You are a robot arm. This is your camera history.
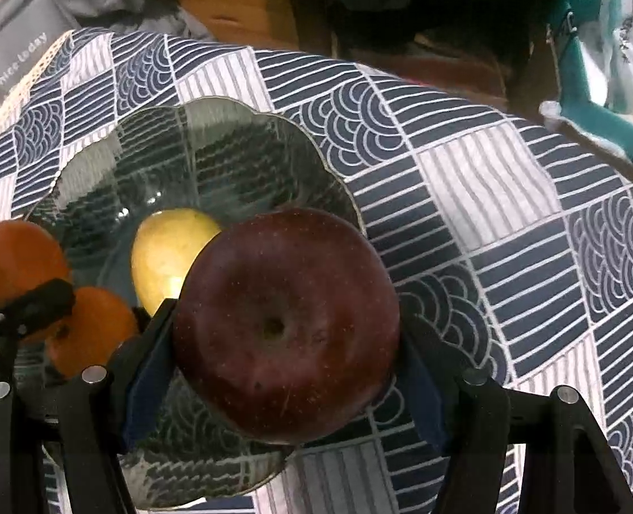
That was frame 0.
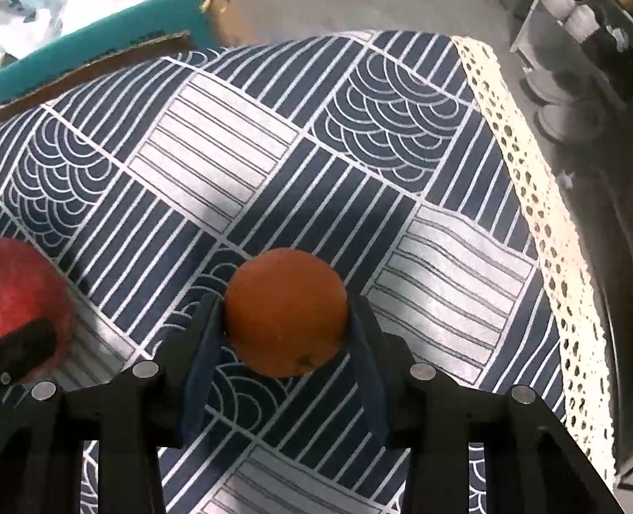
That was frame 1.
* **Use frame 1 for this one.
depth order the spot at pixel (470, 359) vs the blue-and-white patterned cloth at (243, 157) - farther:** blue-and-white patterned cloth at (243, 157)
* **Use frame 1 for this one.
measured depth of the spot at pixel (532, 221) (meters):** 0.162
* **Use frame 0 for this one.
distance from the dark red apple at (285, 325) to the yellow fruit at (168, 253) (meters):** 0.100
